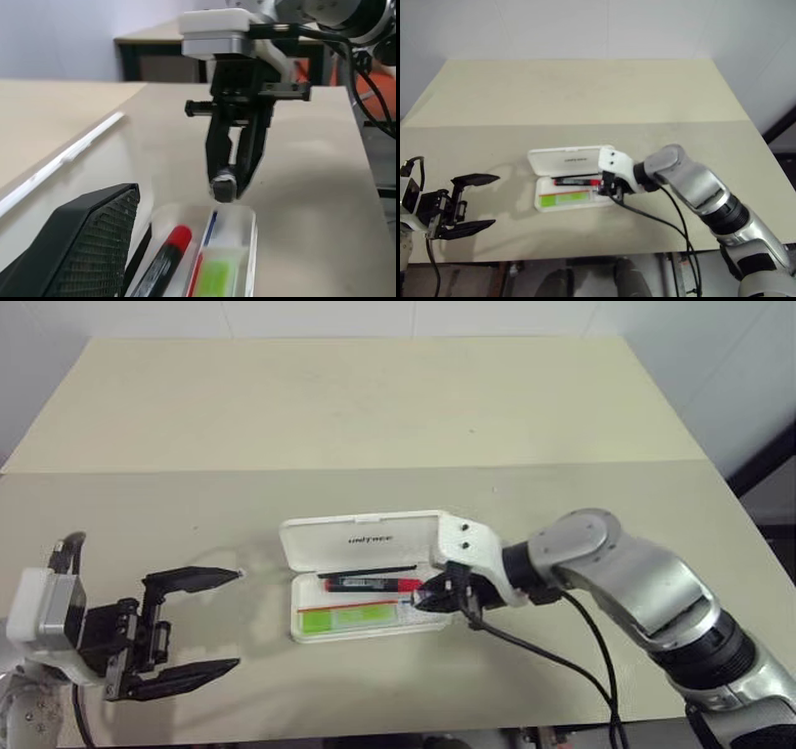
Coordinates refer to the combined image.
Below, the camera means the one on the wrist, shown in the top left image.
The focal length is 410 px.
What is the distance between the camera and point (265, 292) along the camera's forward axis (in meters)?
0.27

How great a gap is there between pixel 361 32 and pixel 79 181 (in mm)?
299

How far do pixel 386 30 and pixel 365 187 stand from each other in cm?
15.9

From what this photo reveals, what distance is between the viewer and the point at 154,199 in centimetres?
40.6

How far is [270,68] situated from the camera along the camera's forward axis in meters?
0.33

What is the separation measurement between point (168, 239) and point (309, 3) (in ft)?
0.76

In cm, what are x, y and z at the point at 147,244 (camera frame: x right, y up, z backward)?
(-4.1, -7.7, -32.8)

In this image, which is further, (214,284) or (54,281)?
(214,284)

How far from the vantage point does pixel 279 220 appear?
35.4cm

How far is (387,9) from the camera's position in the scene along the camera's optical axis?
1.212 ft

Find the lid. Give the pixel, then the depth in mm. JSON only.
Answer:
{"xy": [35, 185], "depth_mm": 193}

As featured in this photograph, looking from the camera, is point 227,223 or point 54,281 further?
point 227,223

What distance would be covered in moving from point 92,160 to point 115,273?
17.0cm

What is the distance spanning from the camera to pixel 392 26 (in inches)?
15.02

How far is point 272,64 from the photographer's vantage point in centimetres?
32.4

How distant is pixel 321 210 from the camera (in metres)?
0.37

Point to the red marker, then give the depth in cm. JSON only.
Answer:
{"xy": [149, 284], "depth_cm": 26.5}

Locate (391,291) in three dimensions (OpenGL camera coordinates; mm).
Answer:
(135, -100, -262)

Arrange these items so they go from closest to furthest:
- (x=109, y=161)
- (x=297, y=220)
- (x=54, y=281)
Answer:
(x=54, y=281), (x=109, y=161), (x=297, y=220)
